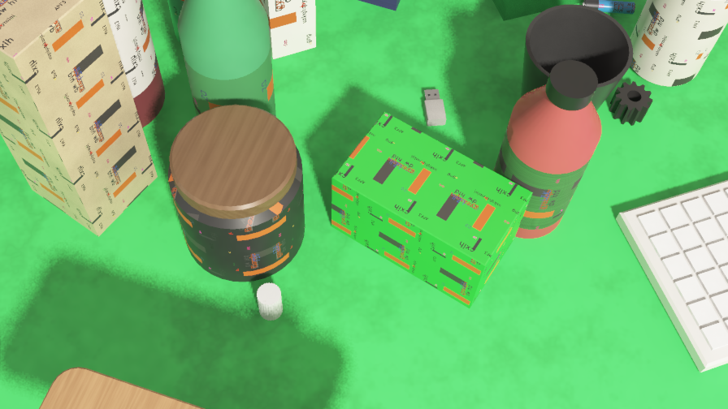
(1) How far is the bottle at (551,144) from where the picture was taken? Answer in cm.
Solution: 57.5
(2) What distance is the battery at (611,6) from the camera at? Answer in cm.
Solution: 78.4
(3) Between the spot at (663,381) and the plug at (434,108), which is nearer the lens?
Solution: spot at (663,381)
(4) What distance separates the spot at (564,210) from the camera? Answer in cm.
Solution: 65.8
